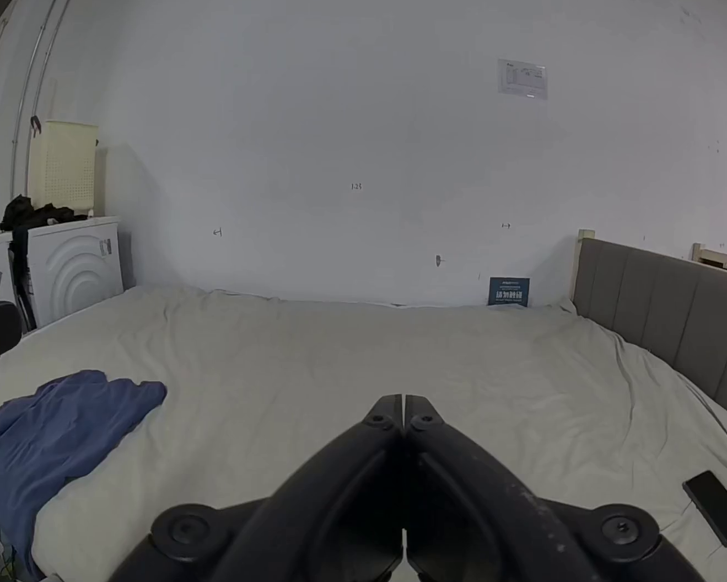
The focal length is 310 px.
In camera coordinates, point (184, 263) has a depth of 138.9 centimetres.
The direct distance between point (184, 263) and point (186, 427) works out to 111.8 centimetres.
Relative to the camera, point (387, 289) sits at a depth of 127.3 centimetres.
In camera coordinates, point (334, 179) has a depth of 119.3 centimetres.
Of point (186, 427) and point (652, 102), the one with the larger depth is point (652, 102).
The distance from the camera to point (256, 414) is 54.9 centimetres.
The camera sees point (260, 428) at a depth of 51.4 centimetres.
